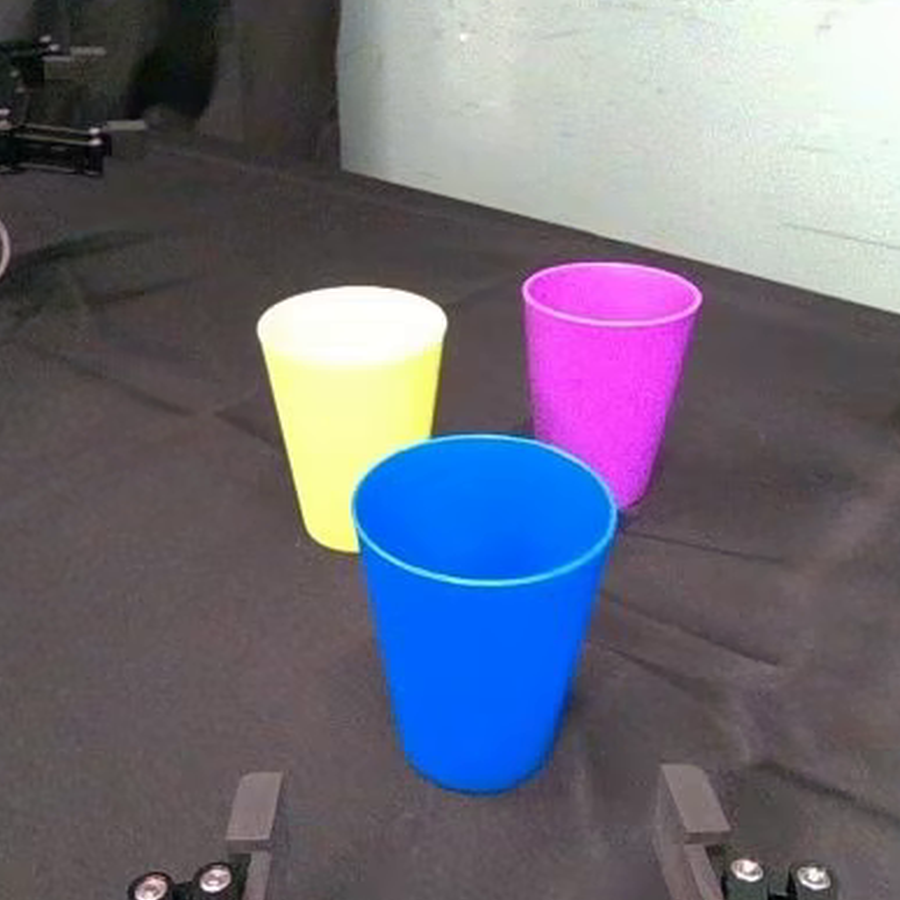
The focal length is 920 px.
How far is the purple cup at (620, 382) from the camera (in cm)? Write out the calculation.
True size ~ 5.4 cm
Opposite edges: (528, 357), (672, 396)
Apparent size = sqrt((672 - 528)**2 + (396 - 357)**2) = 149 px
Depth = focal length * true size / apparent size = 920 * 5.4 / 149 = 33.3 cm
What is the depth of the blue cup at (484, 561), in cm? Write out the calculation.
True size ~ 9.6 cm
Opposite edges: (484, 436), (484, 791)
Apparent size = 791 - 436 = 355 px
Depth = focal length * true size / apparent size = 920 * 9.6 / 355 = 24.9 cm
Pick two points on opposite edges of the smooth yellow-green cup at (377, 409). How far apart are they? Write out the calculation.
True size ~ 5.4 cm
Opposite edges: (281, 433), (435, 396)
Apparent size = sqrt((435 - 281)**2 + (433 - 396)**2) = 158 px
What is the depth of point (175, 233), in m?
0.65
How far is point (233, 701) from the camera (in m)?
0.28
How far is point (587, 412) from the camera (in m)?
0.33
